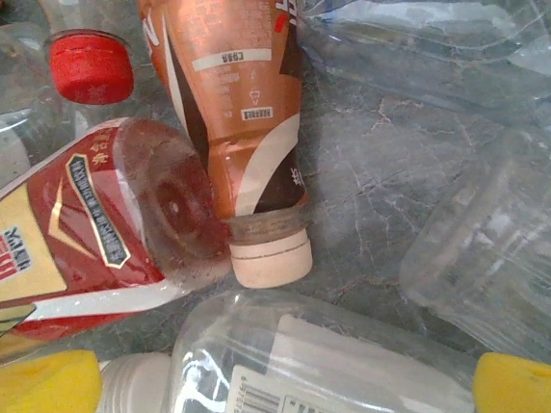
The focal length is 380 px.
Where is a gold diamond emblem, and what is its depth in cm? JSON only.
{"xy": [55, 227], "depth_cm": 12.3}
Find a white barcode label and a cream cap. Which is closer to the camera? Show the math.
White barcode label: at (340, 409), depth ≈ 11.3 cm
Cream cap: at (273, 260), depth ≈ 14.1 cm
Compare the depths: 11.3 < 14.1
Answer: white barcode label
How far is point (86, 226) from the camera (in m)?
0.120
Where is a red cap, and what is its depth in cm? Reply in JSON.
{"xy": [91, 67], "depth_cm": 14.4}
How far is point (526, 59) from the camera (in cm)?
10.1
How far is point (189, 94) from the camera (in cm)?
12.6
